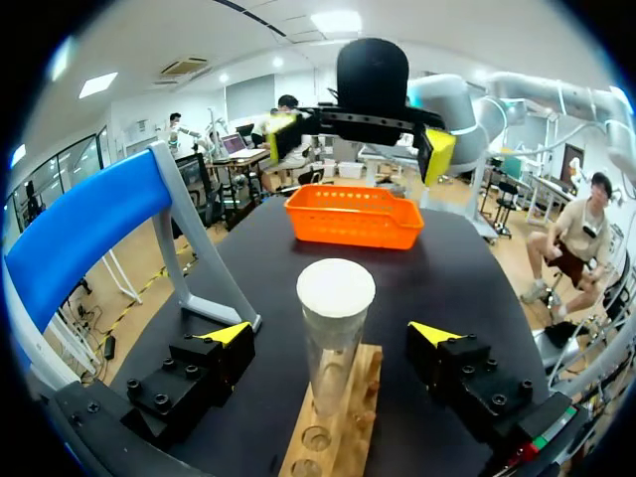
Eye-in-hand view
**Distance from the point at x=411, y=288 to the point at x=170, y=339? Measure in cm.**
42.4

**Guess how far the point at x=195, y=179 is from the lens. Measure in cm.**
114.0

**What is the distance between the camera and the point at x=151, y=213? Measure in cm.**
15.1

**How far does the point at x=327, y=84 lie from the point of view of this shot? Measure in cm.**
381.0

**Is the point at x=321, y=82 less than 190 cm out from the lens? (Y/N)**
N.

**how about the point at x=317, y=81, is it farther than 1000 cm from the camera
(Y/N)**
N.

